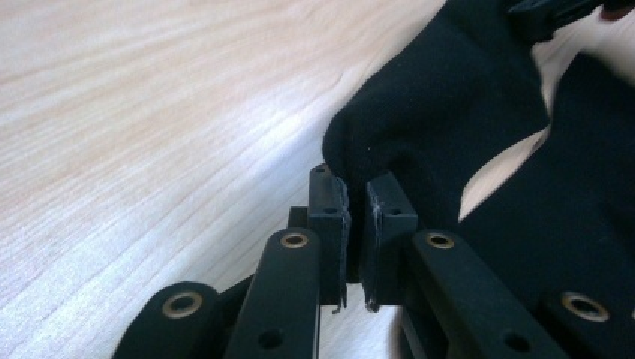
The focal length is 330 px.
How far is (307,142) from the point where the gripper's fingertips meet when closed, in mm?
58

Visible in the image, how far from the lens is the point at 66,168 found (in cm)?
13.4

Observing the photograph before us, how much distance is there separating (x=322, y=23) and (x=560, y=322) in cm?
20.5

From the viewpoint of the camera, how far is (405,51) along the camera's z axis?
0.19 metres

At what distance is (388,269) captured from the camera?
0.263 feet

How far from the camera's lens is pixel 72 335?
107mm

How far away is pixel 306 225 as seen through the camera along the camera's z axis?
0.298ft

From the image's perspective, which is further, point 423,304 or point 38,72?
point 38,72

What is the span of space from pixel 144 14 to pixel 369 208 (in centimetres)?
18.0

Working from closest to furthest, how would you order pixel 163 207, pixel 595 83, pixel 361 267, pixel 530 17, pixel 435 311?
pixel 435 311 → pixel 361 267 → pixel 163 207 → pixel 530 17 → pixel 595 83

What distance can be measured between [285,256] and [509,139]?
0.571 ft

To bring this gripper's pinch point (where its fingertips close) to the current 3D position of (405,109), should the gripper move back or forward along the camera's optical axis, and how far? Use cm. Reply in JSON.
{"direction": "forward", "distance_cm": 3.7}

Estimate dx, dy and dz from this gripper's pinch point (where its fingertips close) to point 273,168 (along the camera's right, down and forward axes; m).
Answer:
(-0.030, -0.013, 0.039)

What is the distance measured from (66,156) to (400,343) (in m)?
0.16

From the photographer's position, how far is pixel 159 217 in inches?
5.17

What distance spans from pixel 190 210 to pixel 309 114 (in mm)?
77

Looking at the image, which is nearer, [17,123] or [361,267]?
[361,267]

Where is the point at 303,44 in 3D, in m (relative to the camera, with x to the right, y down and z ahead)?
(-0.009, -0.083, 0.198)

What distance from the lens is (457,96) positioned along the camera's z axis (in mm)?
175

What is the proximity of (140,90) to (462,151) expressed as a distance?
0.17 metres

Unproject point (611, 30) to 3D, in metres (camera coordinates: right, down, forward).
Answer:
(0.259, -0.131, 0.285)

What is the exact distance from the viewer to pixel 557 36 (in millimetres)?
260

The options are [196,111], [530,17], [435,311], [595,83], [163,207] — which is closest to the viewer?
[435,311]

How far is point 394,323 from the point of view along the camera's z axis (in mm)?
129

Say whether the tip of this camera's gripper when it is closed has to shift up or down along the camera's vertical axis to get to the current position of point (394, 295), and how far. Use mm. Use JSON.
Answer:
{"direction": "down", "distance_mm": 22}

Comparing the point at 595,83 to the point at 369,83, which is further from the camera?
the point at 595,83

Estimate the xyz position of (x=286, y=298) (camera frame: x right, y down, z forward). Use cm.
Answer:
(-0.5, 2.1, 5.7)
